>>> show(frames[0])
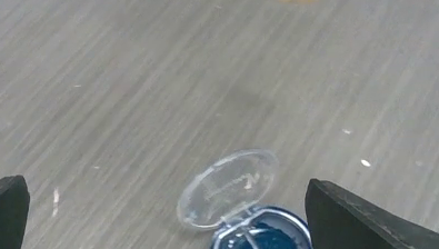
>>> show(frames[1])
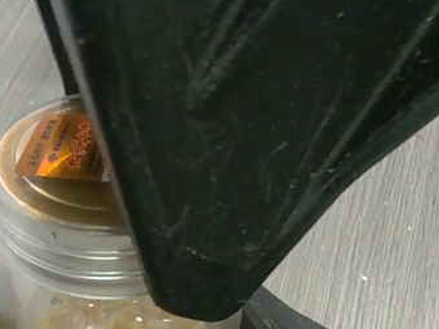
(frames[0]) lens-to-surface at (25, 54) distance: 456mm
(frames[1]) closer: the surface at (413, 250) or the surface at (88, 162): the surface at (88, 162)
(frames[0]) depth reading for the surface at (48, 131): 406mm
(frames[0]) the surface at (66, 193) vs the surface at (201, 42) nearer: the surface at (66, 193)
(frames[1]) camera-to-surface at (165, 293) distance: 72mm
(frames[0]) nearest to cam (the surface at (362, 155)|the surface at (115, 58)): the surface at (362, 155)
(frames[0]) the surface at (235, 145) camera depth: 386mm
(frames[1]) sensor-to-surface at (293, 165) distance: 66mm
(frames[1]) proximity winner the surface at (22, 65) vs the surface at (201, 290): the surface at (201, 290)
